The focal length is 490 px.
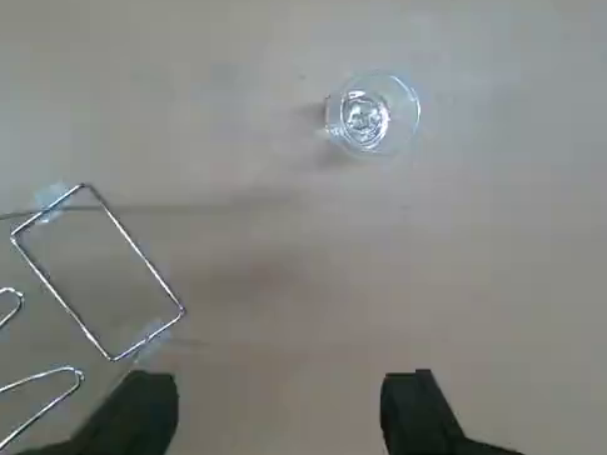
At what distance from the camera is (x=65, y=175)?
1.876ft

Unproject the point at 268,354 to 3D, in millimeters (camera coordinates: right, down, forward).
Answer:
(-44, 160, 612)

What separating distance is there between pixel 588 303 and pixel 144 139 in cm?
58.3

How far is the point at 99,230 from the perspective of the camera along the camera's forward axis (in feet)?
1.913

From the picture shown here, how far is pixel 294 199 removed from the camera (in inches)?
22.78

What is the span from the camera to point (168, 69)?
553 millimetres

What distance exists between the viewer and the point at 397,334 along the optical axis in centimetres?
60.9

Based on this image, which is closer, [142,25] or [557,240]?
[142,25]

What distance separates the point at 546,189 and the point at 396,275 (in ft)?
0.685

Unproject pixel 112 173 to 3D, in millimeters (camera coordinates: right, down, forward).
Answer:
(-225, -64, 572)

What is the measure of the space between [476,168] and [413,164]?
2.97 inches

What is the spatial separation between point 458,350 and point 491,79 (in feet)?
1.101

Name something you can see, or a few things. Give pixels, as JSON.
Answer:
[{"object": "small glass ring", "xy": [371, 116]}]

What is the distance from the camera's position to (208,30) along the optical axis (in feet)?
1.790

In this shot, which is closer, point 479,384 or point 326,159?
point 326,159

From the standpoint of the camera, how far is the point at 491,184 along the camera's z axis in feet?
1.888

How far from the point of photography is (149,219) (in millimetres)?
581
